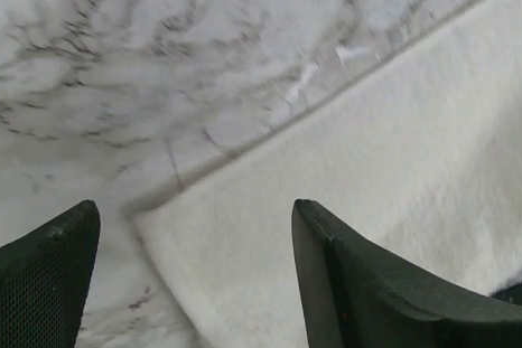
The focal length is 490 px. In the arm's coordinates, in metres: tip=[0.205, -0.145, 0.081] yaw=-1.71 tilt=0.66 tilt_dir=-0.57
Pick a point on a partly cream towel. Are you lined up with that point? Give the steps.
Partly cream towel: at (456, 148)
Where the gripper would land if lowered straight down: (149, 148)
Offset right in the image ~ 0.172 m
Offset up in the image ~ -0.014 m
Image right, in the arm's axes = (cos(yaw), sin(yaw)) = (cos(-1.71), sin(-1.71)) = (-0.139, -0.990)
Image up, in the arm's axes = (-sin(yaw), cos(yaw)) = (0.990, -0.139)
Move = offset right * image right + offset up * image up = 0.172 * (-0.139, -0.990) + (-0.014) * (0.990, -0.139) = (-0.038, -0.168) m
Target = tip + move = (0.205, -0.145) + (-0.038, -0.168) = (0.167, -0.313) m
Length of the move = sqrt((-0.038)**2 + (-0.168)**2) = 0.172 m
Lined up (within 0.02 m)? 0.172 >= 0.02, so no
